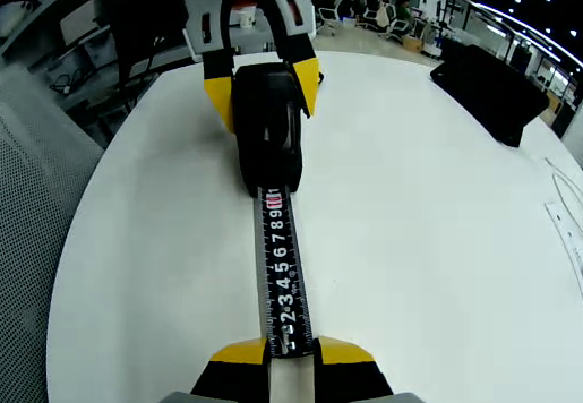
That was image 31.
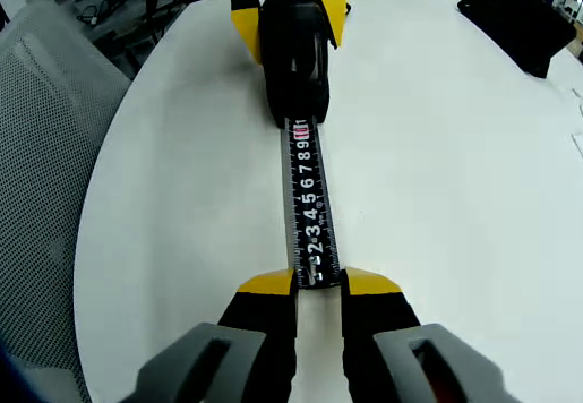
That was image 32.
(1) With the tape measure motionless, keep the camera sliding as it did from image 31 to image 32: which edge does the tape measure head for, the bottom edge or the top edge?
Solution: The top edge
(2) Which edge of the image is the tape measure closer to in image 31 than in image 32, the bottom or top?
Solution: Bottom
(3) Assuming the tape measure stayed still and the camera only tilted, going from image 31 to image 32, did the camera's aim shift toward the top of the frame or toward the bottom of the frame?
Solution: Toward the bottom of the frame
